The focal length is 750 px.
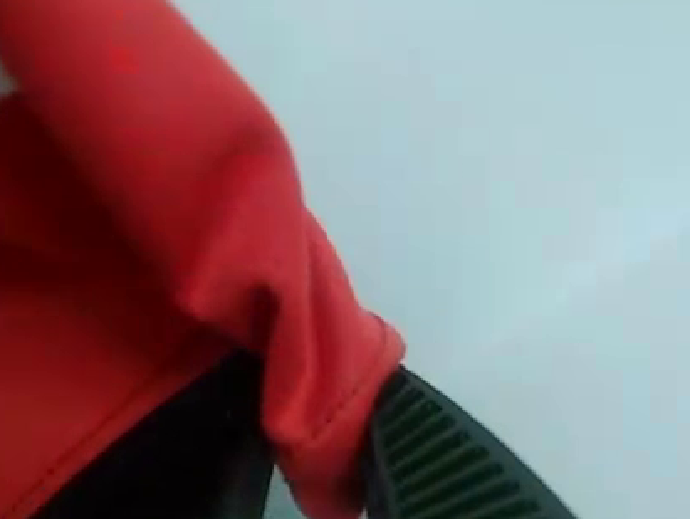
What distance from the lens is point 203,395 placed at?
0.11m

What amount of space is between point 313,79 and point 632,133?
0.23 m

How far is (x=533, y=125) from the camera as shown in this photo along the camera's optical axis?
50.2 centimetres

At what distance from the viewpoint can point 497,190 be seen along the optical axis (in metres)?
0.53

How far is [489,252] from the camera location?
0.57m

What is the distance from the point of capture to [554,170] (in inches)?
20.83

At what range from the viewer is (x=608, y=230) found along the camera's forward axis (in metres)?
0.57

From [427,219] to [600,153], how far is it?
0.429ft

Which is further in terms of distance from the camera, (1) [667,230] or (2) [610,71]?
(1) [667,230]

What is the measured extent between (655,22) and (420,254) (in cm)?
22.2

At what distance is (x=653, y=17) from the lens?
1.540ft

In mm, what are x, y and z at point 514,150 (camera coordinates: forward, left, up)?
(513, -117, 75)

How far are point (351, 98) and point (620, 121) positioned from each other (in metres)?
0.19

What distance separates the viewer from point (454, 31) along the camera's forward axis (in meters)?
0.45

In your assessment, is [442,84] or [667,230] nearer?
[442,84]

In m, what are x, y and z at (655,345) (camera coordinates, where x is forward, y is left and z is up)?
(0.582, -0.239, -0.066)

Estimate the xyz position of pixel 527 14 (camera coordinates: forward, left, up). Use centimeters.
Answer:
(45.2, -11.2, 15.0)

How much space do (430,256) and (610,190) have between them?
140 mm

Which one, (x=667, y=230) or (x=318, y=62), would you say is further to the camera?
(x=667, y=230)

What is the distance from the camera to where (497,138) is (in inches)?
19.84

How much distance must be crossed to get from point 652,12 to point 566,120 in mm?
85
